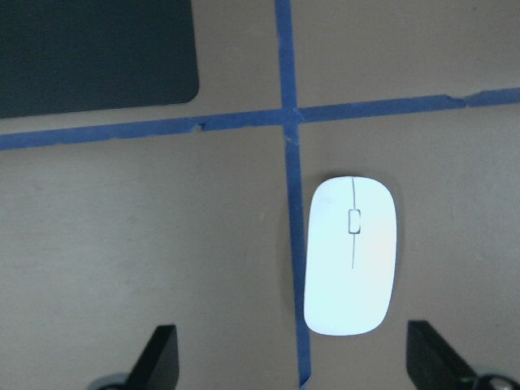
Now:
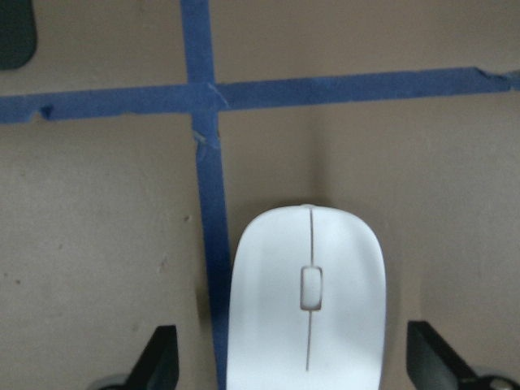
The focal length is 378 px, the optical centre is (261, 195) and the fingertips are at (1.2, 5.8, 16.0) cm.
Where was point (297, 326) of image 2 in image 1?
[346, 243]
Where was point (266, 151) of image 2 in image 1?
[325, 146]
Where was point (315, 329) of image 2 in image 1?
[357, 244]
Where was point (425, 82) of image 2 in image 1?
[416, 104]
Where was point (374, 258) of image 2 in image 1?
[389, 206]
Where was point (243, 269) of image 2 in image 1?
[314, 212]
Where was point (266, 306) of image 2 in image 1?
[328, 233]
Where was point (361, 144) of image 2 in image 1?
[380, 140]
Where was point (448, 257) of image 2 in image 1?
[433, 206]
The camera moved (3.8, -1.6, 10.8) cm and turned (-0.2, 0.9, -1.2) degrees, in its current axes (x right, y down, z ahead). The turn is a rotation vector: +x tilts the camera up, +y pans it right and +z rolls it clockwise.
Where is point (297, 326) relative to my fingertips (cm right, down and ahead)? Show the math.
Match in image 1: (346, 243)
Lens distortion: small
With the camera's turn undone = (346, 243) rotated by (0.2, -0.9, 1.2) degrees = (339, 243)
Parallax in y = 243 − 326 = -83 px
Pixels from centre = 243 − 195 = 48 px
Depth = (focal length × move down − pixels from centre × move ahead) ÷ parallax = (378 × (-1.6) − 48 × 10.8) ÷ (-83) = (-604.8 − 518.4) ÷ (-83) = -1123.2 ÷ (-83) = 13.5 cm
Right of the camera = (x − centre x) × depth ÷ focal length = (297 − 261) × 13.5 ÷ 378 = 1.3 cm
Down from the camera = (y − centre y) × depth ÷ focal length = (326 − 195) × 13.5 ÷ 378 = 4.7 cm
From the fingertips = (right, down, depth) − fingertips = (1.3, 4.7, 13.5) − (1.2, 5.8, 16.0) = (0.1, -1.1, -2.5) cm
Would the fingertips close on that exact spot? maybe
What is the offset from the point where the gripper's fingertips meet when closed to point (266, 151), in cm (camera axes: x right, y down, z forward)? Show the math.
Match in image 1: (325, 146)
Lens distortion: small
With the camera's turn undone = (325, 146) rotated by (0.2, -0.9, 1.2) degrees = (320, 146)
Parallax in x = 320 − 266 = 54 px
Pixels from centre = 320 − 261 = 59 px
Depth = (focal length × move right − pixels from centre × move ahead) ÷ parallax = (378 × 3.8 − 59 × 10.8) ÷ 54 = (1436.4 − 637.2) ÷ 54 = 799.2 ÷ 54 = 14.8 cm
Right of the camera = (x − centre x) × depth ÷ focal length = (266 − 261) × 14.8 ÷ 378 = 0.2 cm
Down from the camera = (y − centre y) × depth ÷ focal length = (151 − 195) × 14.8 ÷ 378 = -1.7 cm
From the fingertips = (right, down, depth) − fingertips = (0.2, -1.7, 14.8) − (1.2, 5.8, 16.0) = (-1.0, -7.5, -1.2) cm
Would the fingertips close on that exact spot? no
